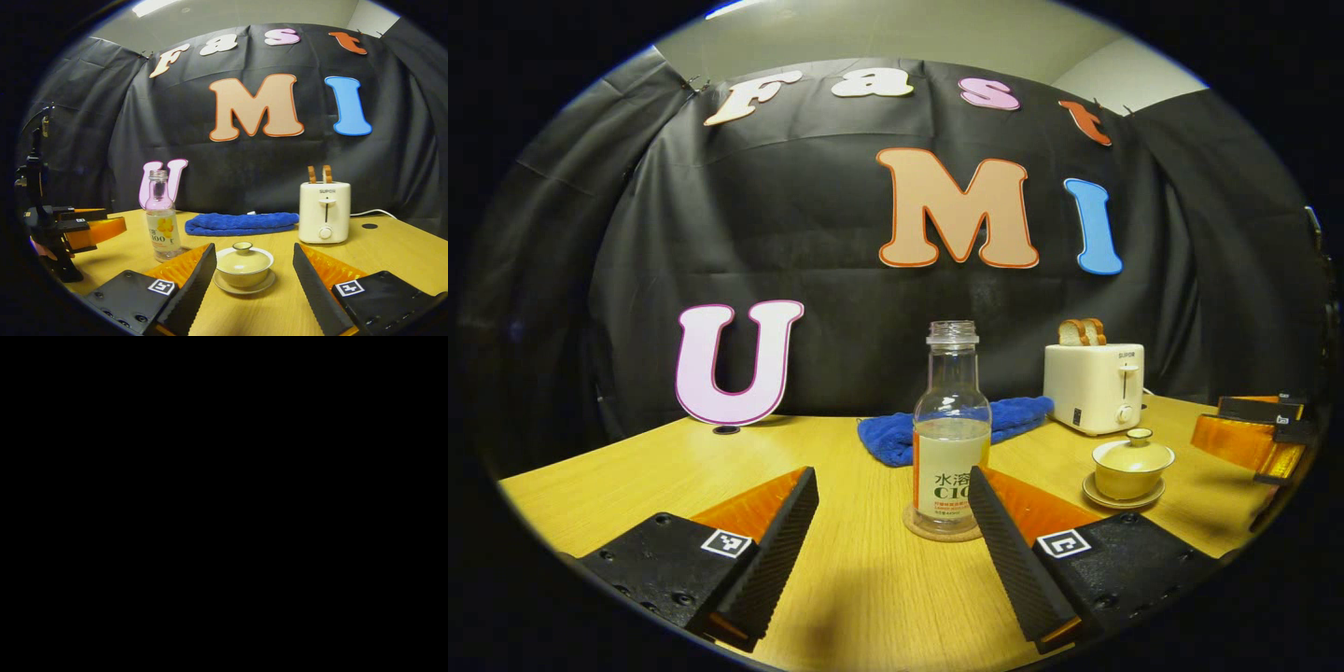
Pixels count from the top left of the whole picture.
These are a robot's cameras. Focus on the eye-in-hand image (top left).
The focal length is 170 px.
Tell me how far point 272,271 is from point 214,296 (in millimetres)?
111

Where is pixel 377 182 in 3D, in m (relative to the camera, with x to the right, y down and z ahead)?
(0.554, 0.056, 0.401)

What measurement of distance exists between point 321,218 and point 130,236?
21.63 inches

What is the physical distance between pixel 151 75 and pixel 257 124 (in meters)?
1.040

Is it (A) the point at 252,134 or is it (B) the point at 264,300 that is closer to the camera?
(B) the point at 264,300

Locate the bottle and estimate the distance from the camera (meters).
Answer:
[162, 223], 0.286 meters

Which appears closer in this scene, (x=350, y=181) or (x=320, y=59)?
(x=350, y=181)

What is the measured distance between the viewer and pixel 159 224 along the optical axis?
11.22 inches

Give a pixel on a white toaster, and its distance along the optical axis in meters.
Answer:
[325, 212], 0.306 meters

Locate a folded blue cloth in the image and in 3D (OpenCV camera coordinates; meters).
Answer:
(239, 223), at (0.043, 0.196, 0.484)

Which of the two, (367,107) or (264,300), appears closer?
(264,300)

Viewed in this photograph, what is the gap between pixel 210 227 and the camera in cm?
47.5

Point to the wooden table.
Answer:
(408,254)

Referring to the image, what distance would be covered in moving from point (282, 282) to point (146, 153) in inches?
38.03

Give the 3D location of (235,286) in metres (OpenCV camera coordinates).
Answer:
(0.005, 0.189, 0.176)

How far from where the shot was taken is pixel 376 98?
0.410 m

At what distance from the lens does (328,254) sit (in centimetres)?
25.3

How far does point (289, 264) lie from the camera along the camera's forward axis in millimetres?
247

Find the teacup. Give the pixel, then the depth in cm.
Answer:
[244,264], 18.2 cm

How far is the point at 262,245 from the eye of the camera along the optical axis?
0.369 m

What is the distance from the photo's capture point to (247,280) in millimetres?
167

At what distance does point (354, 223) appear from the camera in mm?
394
